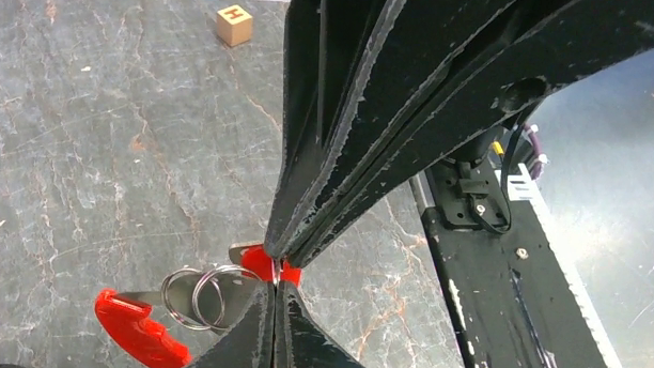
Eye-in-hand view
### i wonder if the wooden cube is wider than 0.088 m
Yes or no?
no

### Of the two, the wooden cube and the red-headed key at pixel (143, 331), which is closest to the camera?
red-headed key

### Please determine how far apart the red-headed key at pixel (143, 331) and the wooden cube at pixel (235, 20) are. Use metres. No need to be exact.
0.44

